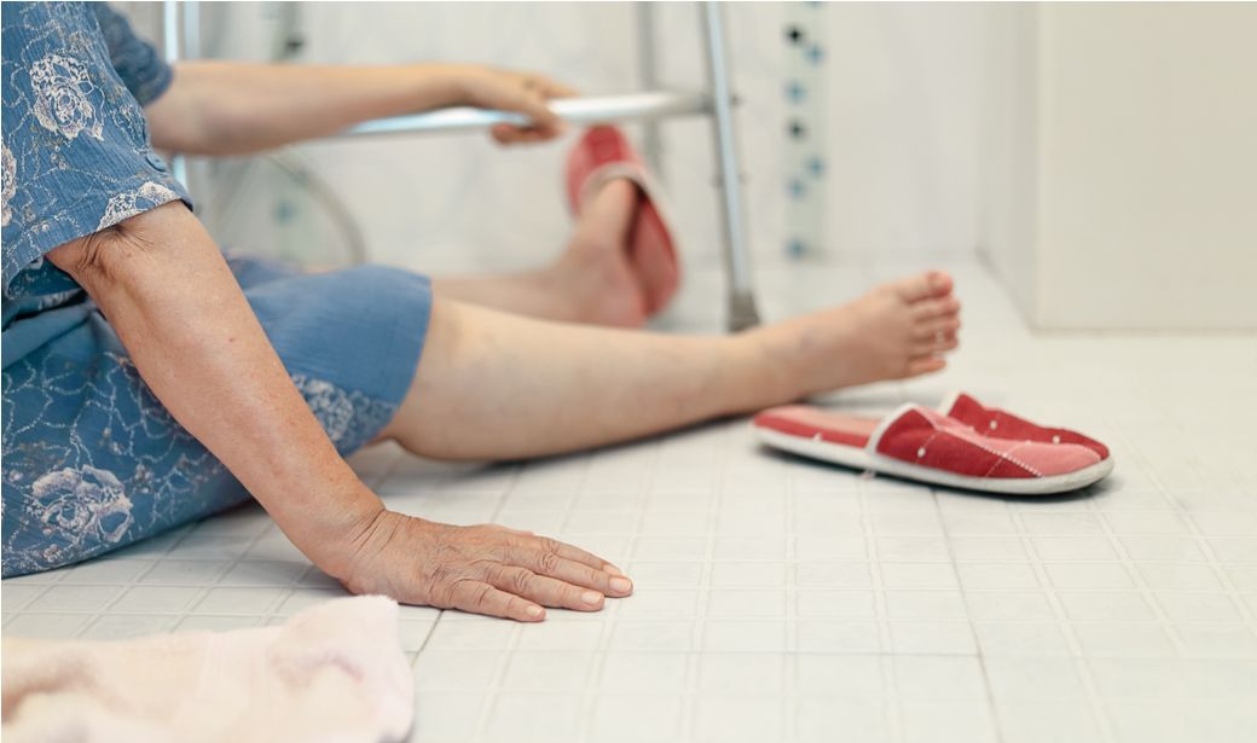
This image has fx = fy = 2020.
[request] How far does the red slipper at x=933, y=450 sit from the spot at x=1202, y=93?
a: 0.46 metres b: 0.65 metres
[reply] a
[request] What distance separates the spot at x=1088, y=614 from the camera?
a: 0.70 metres b: 1.19 metres
[reply] b
[request] From the camera, how far is the red slipper at x=933, y=450?
a: 5.78 metres b: 2.82 metres c: 1.37 metres
[reply] c
